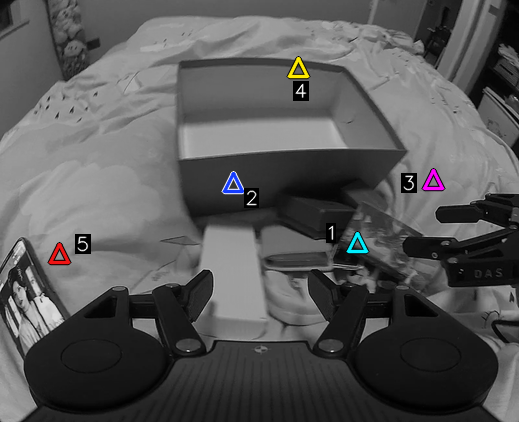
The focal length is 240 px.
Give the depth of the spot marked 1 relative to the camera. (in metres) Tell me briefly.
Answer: 0.225 m.
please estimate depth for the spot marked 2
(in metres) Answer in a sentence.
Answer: The camera is 0.245 m from the spot marked 2.
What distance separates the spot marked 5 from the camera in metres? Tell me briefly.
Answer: Estimated at 0.140 m.
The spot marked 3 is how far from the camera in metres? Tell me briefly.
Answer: Somewhere near 0.325 m.
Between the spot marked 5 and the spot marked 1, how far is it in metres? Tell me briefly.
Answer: Roughly 0.269 m.
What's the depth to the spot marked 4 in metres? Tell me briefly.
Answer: 0.334 m from the camera.
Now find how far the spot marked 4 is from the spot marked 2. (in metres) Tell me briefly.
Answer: Approximately 0.241 m.
